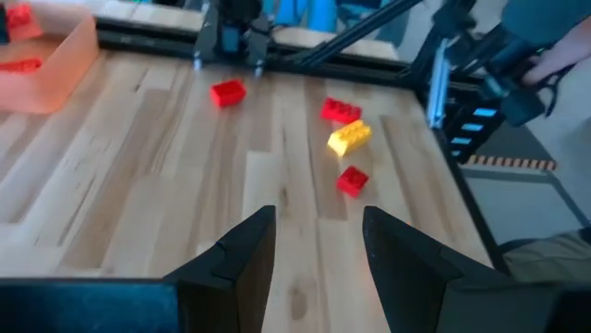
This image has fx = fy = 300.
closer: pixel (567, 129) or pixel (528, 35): pixel (528, 35)
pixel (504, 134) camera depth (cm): 186.4
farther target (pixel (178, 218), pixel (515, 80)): pixel (515, 80)
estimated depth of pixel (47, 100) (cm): 38.8
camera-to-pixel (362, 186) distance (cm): 39.5
